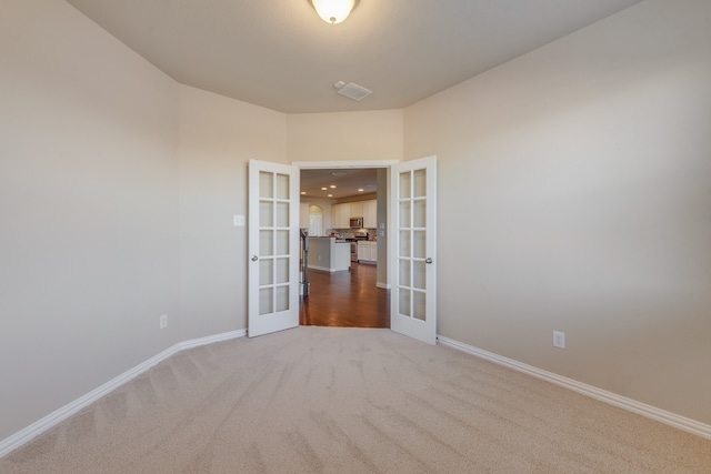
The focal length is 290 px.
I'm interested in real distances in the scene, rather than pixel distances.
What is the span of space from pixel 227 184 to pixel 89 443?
90.9 inches

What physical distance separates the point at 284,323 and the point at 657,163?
3.52m

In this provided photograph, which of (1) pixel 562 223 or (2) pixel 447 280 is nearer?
(1) pixel 562 223

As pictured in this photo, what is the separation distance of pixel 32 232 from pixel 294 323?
7.99ft

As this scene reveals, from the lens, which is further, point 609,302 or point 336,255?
point 336,255

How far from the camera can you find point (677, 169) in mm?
1726

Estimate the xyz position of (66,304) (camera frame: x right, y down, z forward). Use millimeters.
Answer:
(-1869, 438, 1847)

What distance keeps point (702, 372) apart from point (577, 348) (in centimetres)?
59

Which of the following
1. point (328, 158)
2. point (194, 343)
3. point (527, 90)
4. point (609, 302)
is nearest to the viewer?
point (609, 302)

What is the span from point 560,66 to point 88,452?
3.90 meters

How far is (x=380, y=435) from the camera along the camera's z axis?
162 cm

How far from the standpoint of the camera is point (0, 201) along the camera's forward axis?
4.96 feet

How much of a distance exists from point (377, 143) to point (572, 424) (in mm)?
3046

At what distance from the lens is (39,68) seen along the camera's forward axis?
5.55 ft

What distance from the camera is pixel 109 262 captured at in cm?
215

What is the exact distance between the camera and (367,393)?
2055 mm

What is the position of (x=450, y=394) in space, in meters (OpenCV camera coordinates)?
(0.68, 1.12, 2.04)

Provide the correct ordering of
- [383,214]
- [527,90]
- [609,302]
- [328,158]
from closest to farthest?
[609,302], [527,90], [328,158], [383,214]

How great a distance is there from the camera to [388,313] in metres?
4.14

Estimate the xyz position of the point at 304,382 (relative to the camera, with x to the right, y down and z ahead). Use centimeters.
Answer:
(-39, 112, 220)

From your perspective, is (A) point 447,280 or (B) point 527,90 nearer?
(B) point 527,90

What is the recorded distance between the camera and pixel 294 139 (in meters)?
3.56

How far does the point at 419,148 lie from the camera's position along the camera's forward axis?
326 centimetres
